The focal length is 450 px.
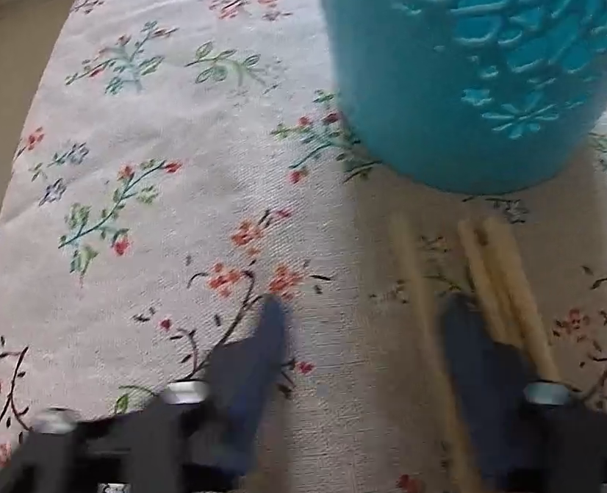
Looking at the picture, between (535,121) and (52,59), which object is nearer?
(535,121)

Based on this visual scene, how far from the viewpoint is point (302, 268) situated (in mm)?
137

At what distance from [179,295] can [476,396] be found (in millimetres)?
93

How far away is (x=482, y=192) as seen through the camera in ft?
0.45

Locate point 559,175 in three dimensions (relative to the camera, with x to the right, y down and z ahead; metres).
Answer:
(0.089, -0.023, 0.139)

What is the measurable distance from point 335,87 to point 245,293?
0.281ft

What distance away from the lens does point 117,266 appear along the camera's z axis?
0.472 feet

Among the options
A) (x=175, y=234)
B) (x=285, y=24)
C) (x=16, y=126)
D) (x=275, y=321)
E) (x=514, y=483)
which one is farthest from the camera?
(x=16, y=126)

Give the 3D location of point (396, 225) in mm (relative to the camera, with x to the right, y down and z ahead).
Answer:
(29, -6, 139)

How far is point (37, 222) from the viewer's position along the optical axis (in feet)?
0.51

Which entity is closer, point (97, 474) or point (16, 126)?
point (97, 474)

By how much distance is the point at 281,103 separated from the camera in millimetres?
164

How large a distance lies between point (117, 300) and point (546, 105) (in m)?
0.14

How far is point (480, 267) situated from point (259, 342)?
0.07m

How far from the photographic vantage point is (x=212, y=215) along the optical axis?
0.15m

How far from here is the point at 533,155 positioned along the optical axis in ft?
0.39

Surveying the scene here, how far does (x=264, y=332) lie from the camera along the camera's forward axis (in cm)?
11.0
